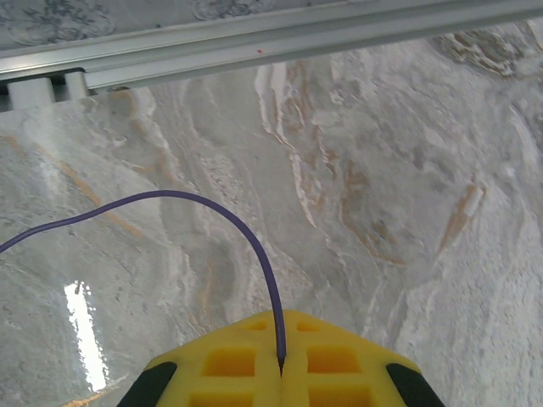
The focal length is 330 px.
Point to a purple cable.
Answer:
(254, 246)

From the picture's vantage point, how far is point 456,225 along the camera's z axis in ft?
0.634

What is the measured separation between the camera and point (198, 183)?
0.173m

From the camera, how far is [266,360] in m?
0.064

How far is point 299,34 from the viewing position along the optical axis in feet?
0.668

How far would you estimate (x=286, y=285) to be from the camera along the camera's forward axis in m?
0.172

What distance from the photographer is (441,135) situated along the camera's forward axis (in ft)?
0.661

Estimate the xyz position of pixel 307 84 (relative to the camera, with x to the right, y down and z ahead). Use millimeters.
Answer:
(18, -69, 193)

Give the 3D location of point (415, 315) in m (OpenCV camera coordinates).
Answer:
(0.076, 0.061, 0.181)

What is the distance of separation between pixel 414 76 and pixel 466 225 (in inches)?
3.77

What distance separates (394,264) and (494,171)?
0.090m

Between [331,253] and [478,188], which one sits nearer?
[331,253]

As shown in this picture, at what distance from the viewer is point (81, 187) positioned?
6.44 inches

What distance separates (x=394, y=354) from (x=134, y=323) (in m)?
0.132

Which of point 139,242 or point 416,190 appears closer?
point 139,242

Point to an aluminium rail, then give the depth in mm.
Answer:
(297, 42), 201 mm

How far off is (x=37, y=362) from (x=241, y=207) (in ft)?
0.382

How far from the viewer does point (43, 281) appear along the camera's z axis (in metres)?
0.154

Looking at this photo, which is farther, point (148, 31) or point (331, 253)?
point (148, 31)
